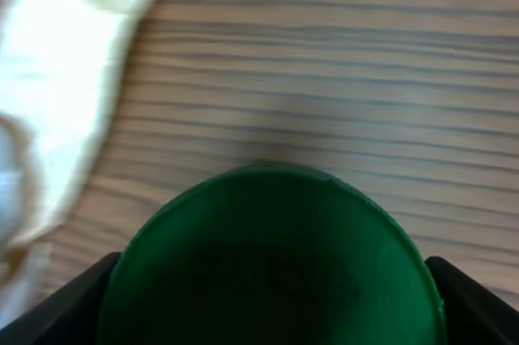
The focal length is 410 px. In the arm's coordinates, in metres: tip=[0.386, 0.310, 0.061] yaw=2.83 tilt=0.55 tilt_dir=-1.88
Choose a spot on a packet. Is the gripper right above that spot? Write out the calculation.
Packet: pixel (13, 13)
Where the gripper would land: (286, 277)
Offset right in the picture ≈ -0.097 m
Offset up in the picture ≈ 0.080 m
Picture right, in the arm's axes = (cos(yaw), sin(yaw)) = (cos(2.83), sin(2.83)) = (-0.952, 0.307)
Picture up, in the arm's axes = (-sin(yaw), cos(yaw)) = (-0.307, -0.952)
Move = offset right × picture right + offset up × picture up = -0.097 × (-0.952, 0.307) + 0.080 × (-0.307, -0.952) = (0.068, -0.106) m
Goal = tip + move = (0.386, 0.310) + (0.068, -0.106) = (0.454, 0.204) m
Length of the move = √(0.068² + (-0.106)²) = 0.126 m
Lined up (within 0.02 m)? 0.126 ≥ 0.02, so no
